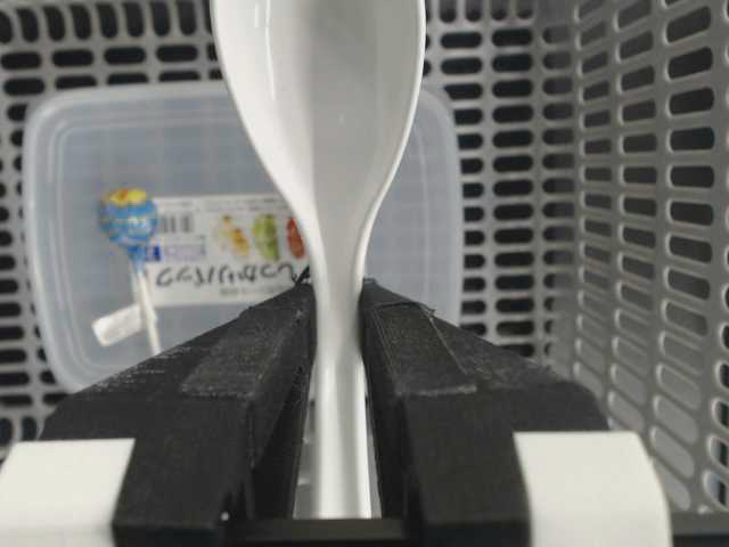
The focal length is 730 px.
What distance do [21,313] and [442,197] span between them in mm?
261

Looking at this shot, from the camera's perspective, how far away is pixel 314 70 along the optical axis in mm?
164

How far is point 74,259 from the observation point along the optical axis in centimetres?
35.1

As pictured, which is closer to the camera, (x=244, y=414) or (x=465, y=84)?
(x=244, y=414)

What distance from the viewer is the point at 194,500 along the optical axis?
72mm

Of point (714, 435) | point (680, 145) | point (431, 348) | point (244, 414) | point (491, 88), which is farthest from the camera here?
point (491, 88)

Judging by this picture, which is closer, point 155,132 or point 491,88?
point 155,132

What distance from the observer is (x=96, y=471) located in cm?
7.5

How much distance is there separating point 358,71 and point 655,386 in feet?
0.853

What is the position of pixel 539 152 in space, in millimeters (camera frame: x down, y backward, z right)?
(-69, -430, 112)

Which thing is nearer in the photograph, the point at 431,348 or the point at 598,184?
the point at 431,348

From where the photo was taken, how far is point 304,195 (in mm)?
154

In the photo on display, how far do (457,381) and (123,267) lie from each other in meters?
0.285

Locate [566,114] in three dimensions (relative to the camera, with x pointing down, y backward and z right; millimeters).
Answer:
(-90, -423, 126)

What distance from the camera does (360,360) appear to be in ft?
0.476

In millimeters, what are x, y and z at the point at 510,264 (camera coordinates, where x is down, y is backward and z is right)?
(-2, -445, 98)

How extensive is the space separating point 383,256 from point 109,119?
0.481 feet

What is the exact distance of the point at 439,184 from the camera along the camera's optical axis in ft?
1.161

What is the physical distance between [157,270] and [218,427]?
28.1 centimetres

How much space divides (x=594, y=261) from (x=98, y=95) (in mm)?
276

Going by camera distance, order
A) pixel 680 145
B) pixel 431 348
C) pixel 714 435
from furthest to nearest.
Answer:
pixel 680 145 > pixel 714 435 > pixel 431 348

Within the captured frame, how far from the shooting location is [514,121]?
431 mm

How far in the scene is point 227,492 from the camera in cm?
7.6
